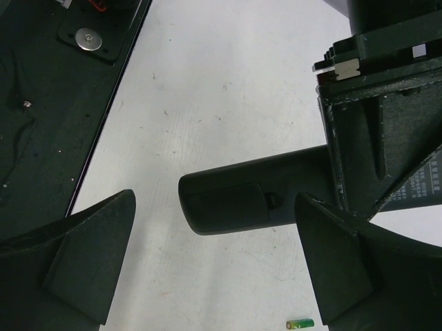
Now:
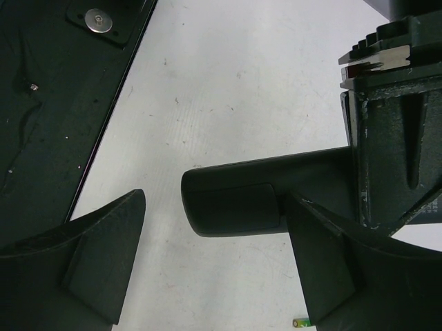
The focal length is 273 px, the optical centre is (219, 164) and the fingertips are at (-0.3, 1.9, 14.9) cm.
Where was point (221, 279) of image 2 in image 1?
[214, 284]
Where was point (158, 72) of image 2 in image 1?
[147, 86]
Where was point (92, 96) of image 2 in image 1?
[83, 111]
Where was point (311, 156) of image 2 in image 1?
[293, 155]
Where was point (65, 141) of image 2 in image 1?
[59, 154]
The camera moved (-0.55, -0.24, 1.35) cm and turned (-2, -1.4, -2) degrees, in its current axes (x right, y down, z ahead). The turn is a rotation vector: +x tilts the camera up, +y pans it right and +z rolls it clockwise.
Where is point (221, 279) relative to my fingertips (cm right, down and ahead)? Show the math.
Same point in image 1: (214, 284)
Lens distortion: small
With the camera's turn undone = (214, 284) rotated by (2, 1.4, 2) degrees = (217, 273)
Shift in y = 273 − 279 = -6 px, too small to triangulate
Depth by eye ≈ 34.1 cm
Right of the camera = (x − centre x) × depth / focal length = (221 − 219) × 34.1 / 273 = 0.2 cm
Down from the camera = (y − centre y) × depth / focal length = (279 − 164) × 34.1 / 273 = 14.4 cm
Offset = (right, down, depth) − fingertips = (0.2, 14.4, 34.1) − (-0.3, 1.9, 14.9) = (0.5, 12.5, 19.2) cm
Would closing now pinch that exact spot? no
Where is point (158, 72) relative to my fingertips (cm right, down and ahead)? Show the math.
Same point in image 1: (147, 86)
Lens distortion: small
With the camera's turn undone = (147, 86) rotated by (2, 1.4, 2) degrees = (156, 74)
Shift in x = 156 − 158 = -2 px, too small to triangulate
Depth by eye ≈ 34.5 cm
Right of the camera = (x − centre x) × depth / focal length = (158 − 219) × 34.5 / 273 = -7.7 cm
Down from the camera = (y − centre y) × depth / focal length = (72 − 164) × 34.5 / 273 = -11.6 cm
Offset = (right, down, depth) − fingertips = (-7.7, -11.6, 34.5) − (-0.3, 1.9, 14.9) = (-7.4, -13.5, 19.6) cm
Would closing now pinch that exact spot? no
